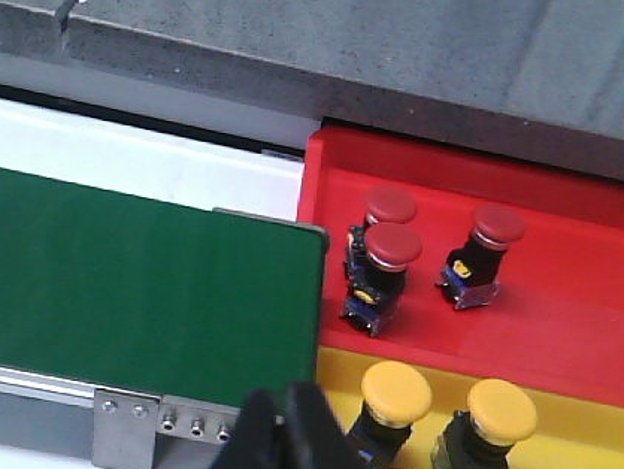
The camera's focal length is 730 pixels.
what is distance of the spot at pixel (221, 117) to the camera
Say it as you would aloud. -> sixty-four centimetres
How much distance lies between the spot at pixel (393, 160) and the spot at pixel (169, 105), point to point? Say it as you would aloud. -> twenty centimetres
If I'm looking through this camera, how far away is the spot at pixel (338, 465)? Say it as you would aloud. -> nine centimetres
